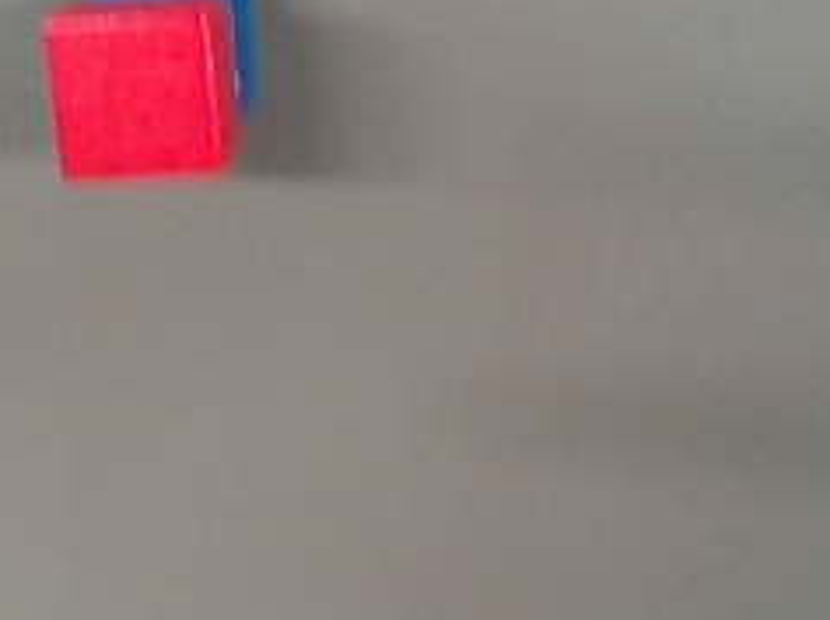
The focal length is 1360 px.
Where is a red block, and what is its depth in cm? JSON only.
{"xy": [141, 92], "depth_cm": 38.6}
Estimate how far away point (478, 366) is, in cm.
52.4
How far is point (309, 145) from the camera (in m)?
0.496
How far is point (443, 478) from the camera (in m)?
0.542
